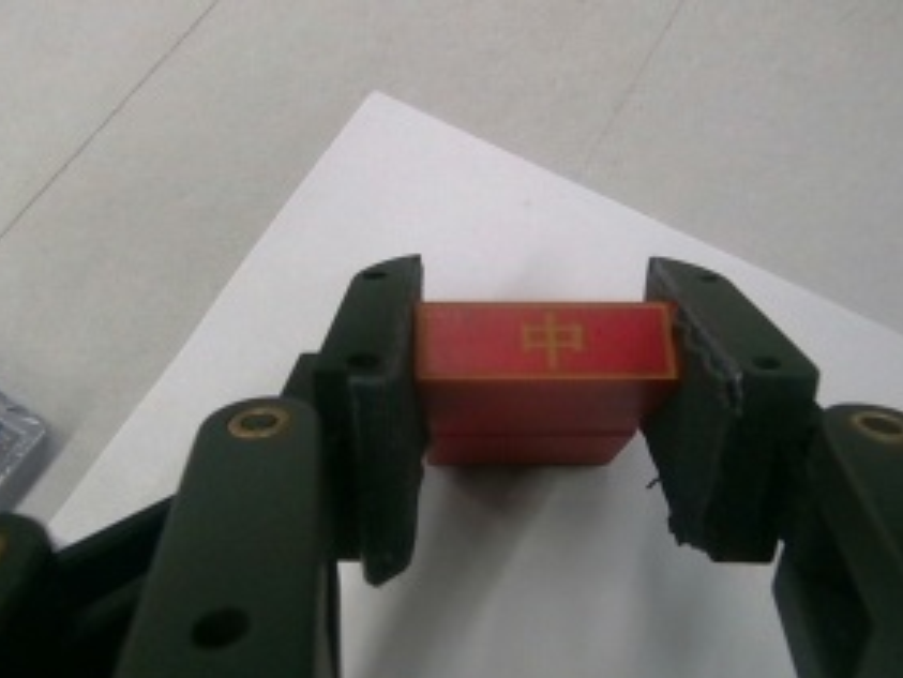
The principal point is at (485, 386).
> quick one: x, y, z of the red stamp from the camera in cm? axes x right, y down, z forward.
(0.8, 0.0, 9.3)
